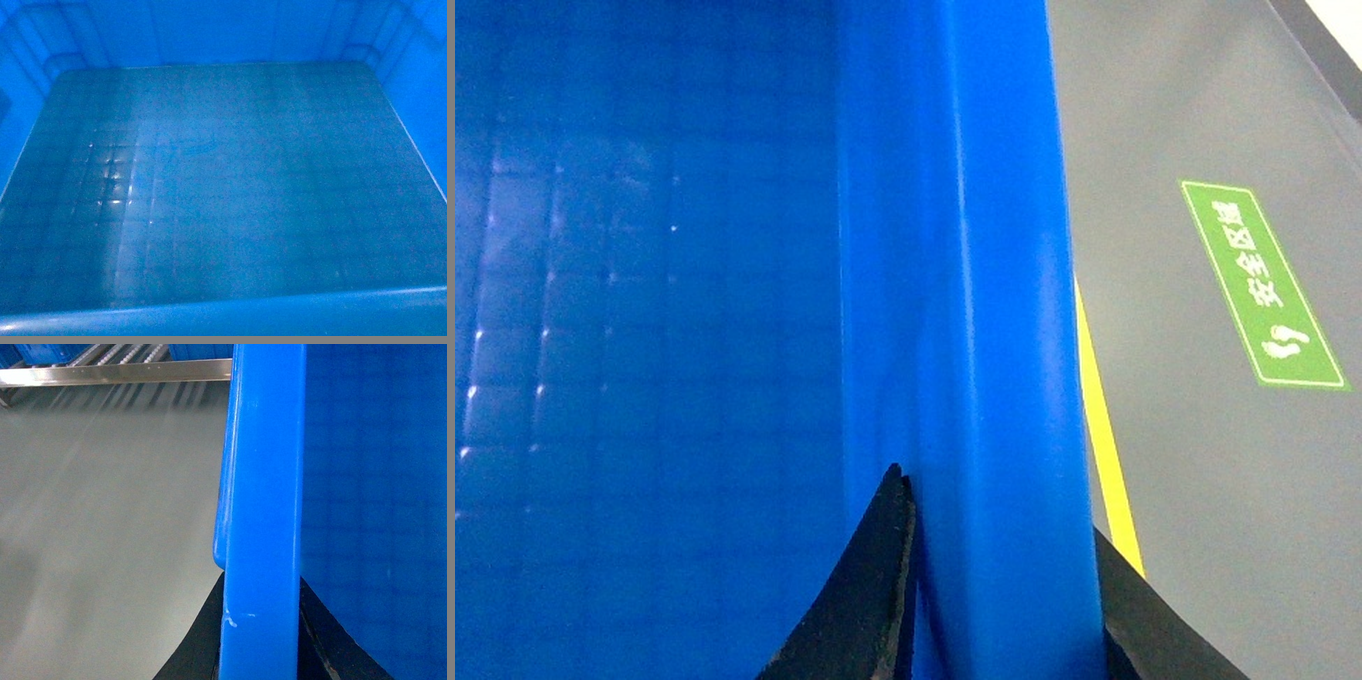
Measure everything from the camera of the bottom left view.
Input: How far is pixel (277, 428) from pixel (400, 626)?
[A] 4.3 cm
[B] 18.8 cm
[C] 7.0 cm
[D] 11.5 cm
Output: B
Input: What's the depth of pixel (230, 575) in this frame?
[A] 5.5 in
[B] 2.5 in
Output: B
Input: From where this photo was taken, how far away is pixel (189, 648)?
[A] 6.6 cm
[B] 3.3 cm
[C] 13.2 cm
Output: A
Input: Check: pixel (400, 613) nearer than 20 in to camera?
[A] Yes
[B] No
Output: A
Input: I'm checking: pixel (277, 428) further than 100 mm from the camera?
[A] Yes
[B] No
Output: B
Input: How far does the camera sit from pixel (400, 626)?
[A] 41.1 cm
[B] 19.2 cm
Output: B
